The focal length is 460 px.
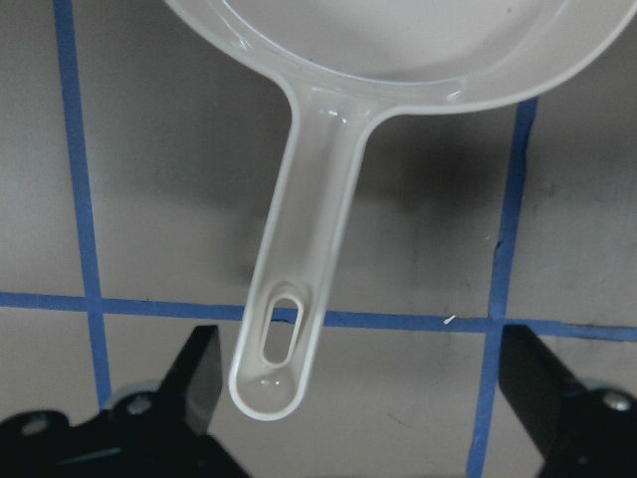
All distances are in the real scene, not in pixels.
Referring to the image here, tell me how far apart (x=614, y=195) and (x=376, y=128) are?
5.30 inches

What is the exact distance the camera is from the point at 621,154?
24.6cm

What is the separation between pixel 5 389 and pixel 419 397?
0.258 metres

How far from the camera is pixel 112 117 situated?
0.252 meters

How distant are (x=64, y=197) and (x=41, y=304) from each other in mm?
68

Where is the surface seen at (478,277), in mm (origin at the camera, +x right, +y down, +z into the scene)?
(88, 22, 262)

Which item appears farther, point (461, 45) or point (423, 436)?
point (423, 436)

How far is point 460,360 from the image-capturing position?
27.2 centimetres

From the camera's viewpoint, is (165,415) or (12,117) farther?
(12,117)

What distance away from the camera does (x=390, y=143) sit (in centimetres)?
24.9

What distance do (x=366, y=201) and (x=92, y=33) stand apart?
172 mm

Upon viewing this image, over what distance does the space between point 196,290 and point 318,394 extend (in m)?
0.097

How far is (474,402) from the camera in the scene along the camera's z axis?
277mm

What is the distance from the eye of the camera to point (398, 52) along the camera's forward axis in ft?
0.778

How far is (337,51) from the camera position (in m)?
0.237

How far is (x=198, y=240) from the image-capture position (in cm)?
26.4

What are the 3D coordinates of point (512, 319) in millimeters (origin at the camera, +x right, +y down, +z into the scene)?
(109, 47, 266)

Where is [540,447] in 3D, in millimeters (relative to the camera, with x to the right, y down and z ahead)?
(54, 52, 115)

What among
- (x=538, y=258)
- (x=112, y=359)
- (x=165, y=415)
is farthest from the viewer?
(x=112, y=359)

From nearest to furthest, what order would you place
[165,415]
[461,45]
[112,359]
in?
[165,415] → [461,45] → [112,359]

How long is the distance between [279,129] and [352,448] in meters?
0.197

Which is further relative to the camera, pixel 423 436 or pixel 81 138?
pixel 423 436

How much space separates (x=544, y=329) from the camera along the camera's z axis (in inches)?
10.47
